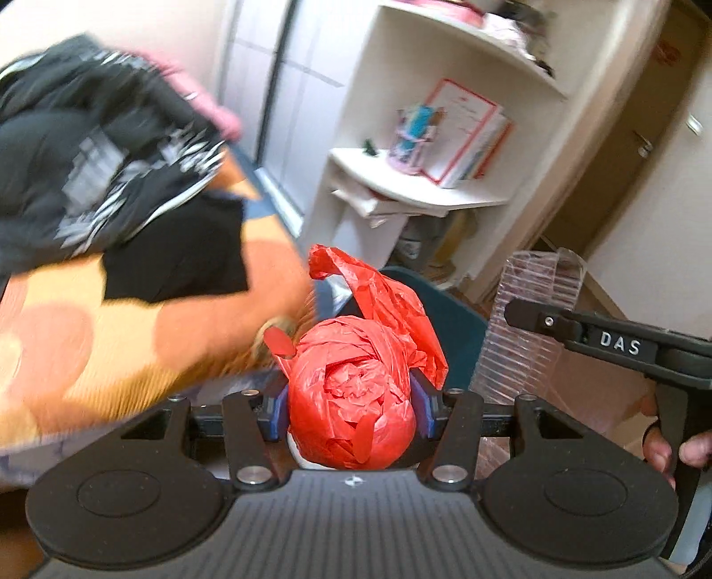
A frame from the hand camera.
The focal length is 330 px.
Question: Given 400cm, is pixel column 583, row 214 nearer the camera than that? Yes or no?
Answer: yes

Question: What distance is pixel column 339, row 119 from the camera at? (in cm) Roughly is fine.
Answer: around 75cm

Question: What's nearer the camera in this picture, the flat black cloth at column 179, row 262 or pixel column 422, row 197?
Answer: the flat black cloth at column 179, row 262

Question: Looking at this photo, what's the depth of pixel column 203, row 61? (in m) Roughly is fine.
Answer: around 1.24m

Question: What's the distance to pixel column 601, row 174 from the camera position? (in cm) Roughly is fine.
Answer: around 150cm

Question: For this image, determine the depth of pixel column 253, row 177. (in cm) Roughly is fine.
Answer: around 64cm

